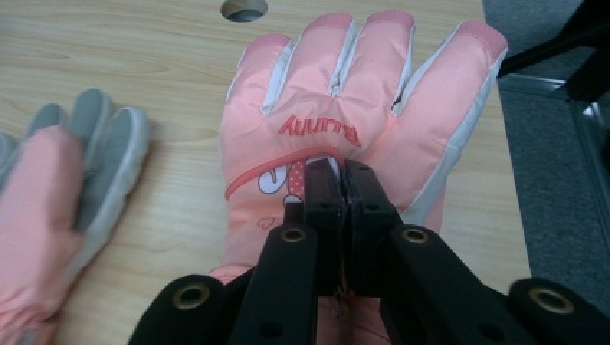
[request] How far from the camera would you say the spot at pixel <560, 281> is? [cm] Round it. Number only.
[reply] 77
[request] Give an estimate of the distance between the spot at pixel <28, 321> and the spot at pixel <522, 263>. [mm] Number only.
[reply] 278
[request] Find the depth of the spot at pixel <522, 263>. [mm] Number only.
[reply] 195
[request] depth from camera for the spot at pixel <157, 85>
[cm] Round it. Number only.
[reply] 27
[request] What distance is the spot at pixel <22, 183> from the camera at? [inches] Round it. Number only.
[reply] 6
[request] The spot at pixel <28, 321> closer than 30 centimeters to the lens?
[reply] yes
